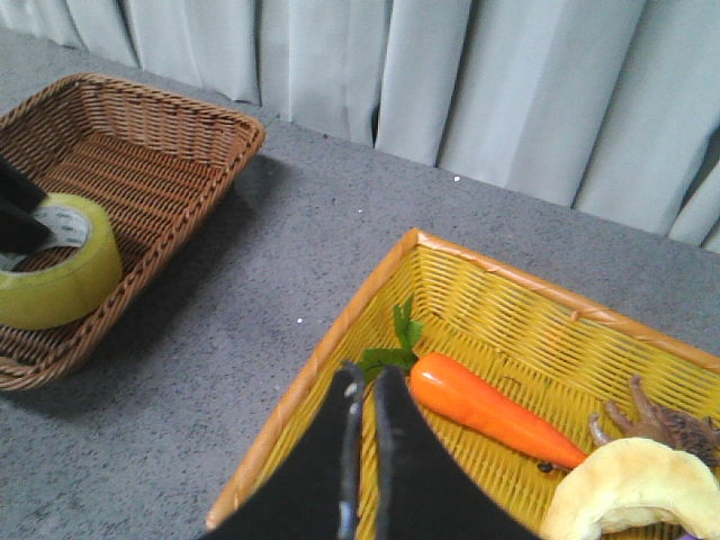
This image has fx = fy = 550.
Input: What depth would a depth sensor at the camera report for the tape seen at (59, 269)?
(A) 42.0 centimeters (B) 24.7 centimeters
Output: A
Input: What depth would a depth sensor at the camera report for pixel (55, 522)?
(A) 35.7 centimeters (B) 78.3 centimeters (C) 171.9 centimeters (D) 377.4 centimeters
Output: A
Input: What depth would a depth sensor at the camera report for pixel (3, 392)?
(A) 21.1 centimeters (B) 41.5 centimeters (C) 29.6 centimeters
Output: B
